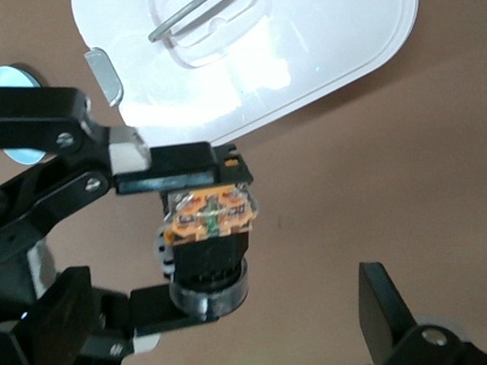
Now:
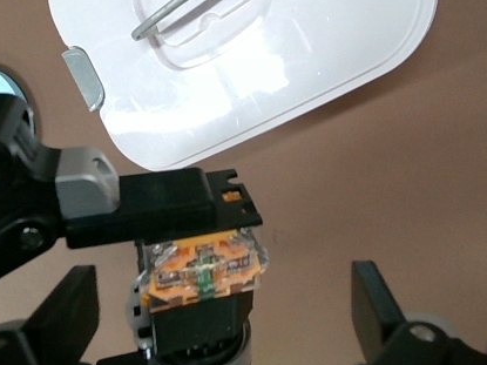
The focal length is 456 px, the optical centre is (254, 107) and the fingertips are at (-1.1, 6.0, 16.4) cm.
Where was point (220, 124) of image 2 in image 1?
[227, 117]
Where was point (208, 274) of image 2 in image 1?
[214, 218]
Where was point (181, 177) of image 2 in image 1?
[194, 148]
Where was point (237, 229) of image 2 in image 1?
[235, 184]
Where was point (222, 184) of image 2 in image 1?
[225, 154]
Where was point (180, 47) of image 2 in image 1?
[191, 48]
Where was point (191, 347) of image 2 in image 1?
[202, 274]
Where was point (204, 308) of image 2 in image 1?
[212, 243]
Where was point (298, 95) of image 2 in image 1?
[297, 90]
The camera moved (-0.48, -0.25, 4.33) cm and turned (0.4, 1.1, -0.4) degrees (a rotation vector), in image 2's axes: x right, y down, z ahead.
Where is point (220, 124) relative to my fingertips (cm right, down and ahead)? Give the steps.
Match in image 1: (227, 117)
Lens distortion: small
Without the rotation = (227, 117) rotated by (-0.4, -1.1, 0.4) degrees = (218, 120)
Disparity in y = 120 - 124 = -4 px, too small to triangulate
Depth: about 38.5 cm
Right of the camera = (x - centre x) * depth / focal length = (220 - 254) * 38.5 / 456 = -2.9 cm
Down from the camera = (y - centre y) * depth / focal length = (124 - 107) * 38.5 / 456 = 1.4 cm
From the fingertips = (right, down, depth) - fingertips = (-2.9, 1.4, 38.5) - (-1.1, 6.0, 16.4) = (-1.8, -4.6, 22.1) cm
Would the fingertips close on that exact spot? no
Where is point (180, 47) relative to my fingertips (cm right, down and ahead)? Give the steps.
Match in image 1: (191, 48)
Lens distortion: small
Without the rotation = (191, 48) rotated by (-0.4, -1.1, 0.4) degrees = (183, 51)
Disparity in y = 51 - 47 = 4 px, too small to triangulate
Depth: about 38.7 cm
Right of the camera = (x - centre x) * depth / focal length = (180 - 254) * 38.7 / 456 = -6.3 cm
Down from the camera = (y - centre y) * depth / focal length = (47 - 107) * 38.7 / 456 = -5.1 cm
From the fingertips = (right, down, depth) - fingertips = (-6.3, -5.1, 38.7) - (-1.1, 6.0, 16.4) = (-5.2, -11.1, 22.3) cm
Would the fingertips close on that exact spot? no
